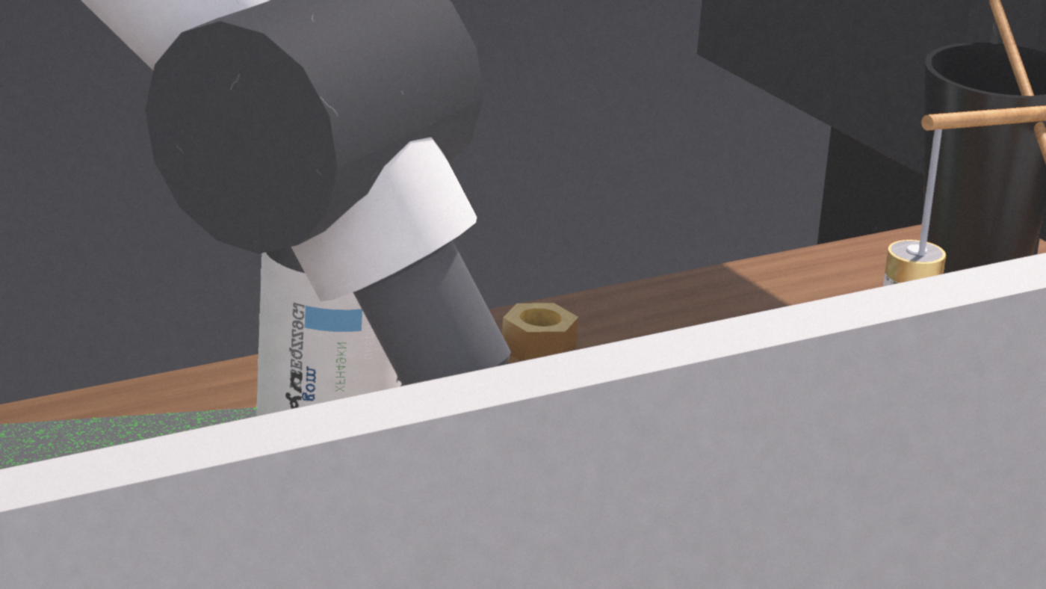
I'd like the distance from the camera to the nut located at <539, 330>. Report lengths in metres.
1.69

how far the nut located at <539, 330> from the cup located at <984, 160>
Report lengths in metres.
0.35

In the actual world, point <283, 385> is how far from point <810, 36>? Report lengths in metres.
0.49

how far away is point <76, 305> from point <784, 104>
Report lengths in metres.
1.14

